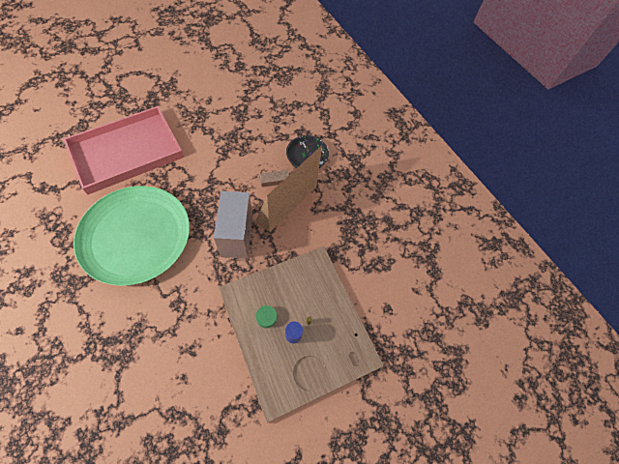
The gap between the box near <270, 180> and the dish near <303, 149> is 1.5 cm.
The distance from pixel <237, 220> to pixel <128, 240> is 20.8 cm.
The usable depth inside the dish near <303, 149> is 1.0 cm.
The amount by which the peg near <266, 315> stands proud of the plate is 1.4 cm.
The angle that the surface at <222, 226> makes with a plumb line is 90°.
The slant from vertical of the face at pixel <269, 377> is 90°.
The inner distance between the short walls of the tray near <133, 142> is 17.8 cm.
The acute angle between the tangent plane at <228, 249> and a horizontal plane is 90°.
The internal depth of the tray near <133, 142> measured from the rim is 1.8 cm.
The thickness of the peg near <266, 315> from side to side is 3.3 cm.
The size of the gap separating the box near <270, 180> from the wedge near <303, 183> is 0.8 cm.
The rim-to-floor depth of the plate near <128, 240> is 1.6 cm.
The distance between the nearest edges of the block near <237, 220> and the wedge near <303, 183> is 0.6 cm.
